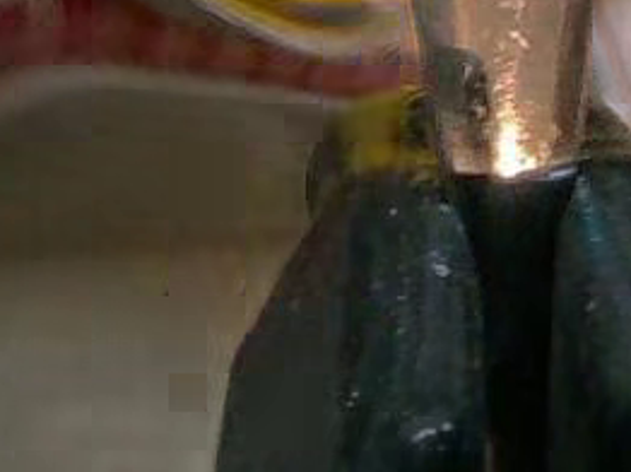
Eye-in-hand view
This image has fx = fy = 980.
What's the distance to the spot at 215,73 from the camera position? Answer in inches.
9.5 in
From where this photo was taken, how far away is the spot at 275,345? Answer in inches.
2.6 in
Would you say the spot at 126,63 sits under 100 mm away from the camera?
No
